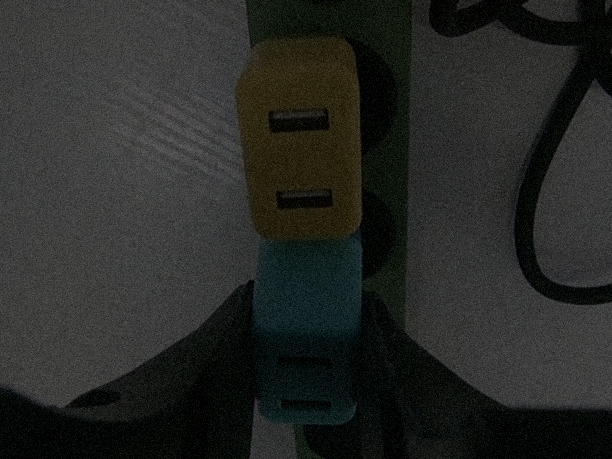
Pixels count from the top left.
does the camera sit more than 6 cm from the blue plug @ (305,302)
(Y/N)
Y.
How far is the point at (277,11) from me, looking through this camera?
14.8 cm.
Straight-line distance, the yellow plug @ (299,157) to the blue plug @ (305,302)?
3.4 cm.
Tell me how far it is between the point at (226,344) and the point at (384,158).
8.9 cm.
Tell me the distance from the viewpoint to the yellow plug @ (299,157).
11.7 cm.
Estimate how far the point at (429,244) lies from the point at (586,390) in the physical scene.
11.8 cm.
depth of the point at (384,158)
16.9 cm.
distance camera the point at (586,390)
25.2 cm.
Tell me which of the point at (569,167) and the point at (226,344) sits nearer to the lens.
The point at (226,344).
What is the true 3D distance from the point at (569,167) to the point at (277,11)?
12.4 cm.
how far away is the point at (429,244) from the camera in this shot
21.4 cm.
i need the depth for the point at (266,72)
11.0 cm.
